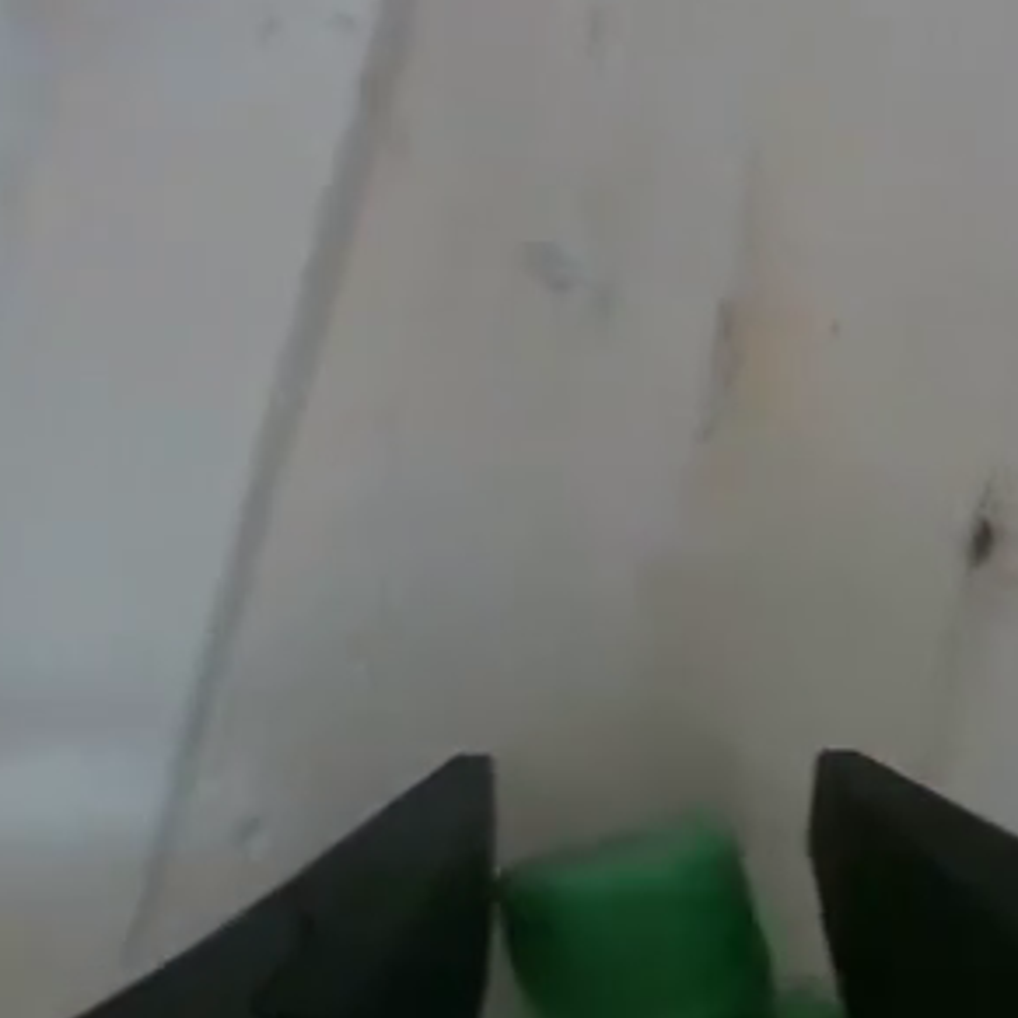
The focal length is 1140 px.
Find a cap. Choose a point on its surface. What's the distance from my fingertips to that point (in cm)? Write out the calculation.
Where the fingertips would meet: pixel (669, 801), depth ≈ 11.0 cm
Cap: pixel (627, 935), depth ≈ 9.3 cm
Ahead = object depth - fingertip depth = 9.3 - 11.0 = -1.7 cm
Right of the fingertips ≈ -0.5 cm
Down from the fingertips ≈ 0.8 cm
Straight-line distance = sqrt(ahead^2 + right^2 + down^2) = sqrt((-1.7)^2 + (-0.5)^2 + 0.8^2) = 1.9 cm
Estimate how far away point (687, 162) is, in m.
0.122
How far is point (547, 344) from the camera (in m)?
0.118
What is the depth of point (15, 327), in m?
0.113
